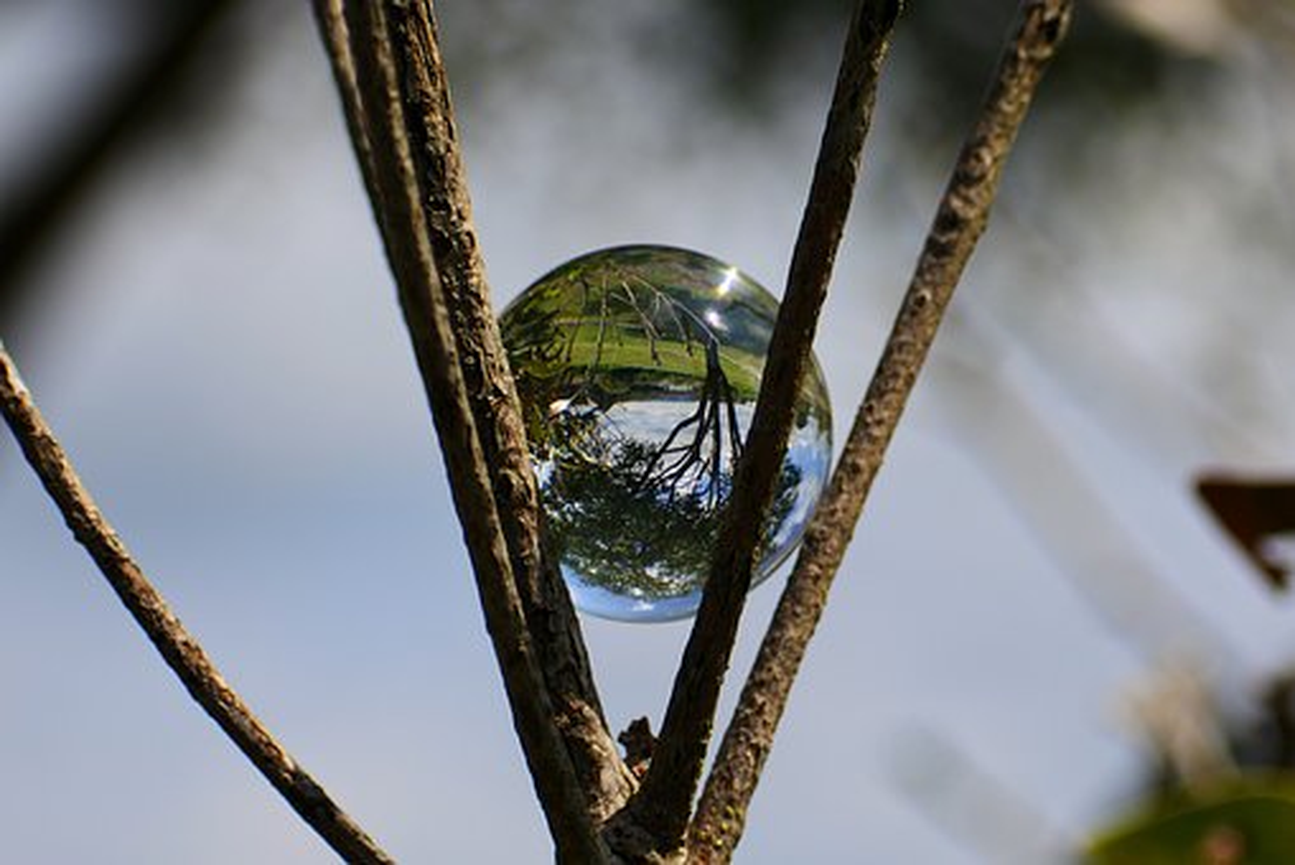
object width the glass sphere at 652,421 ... 79 mm.
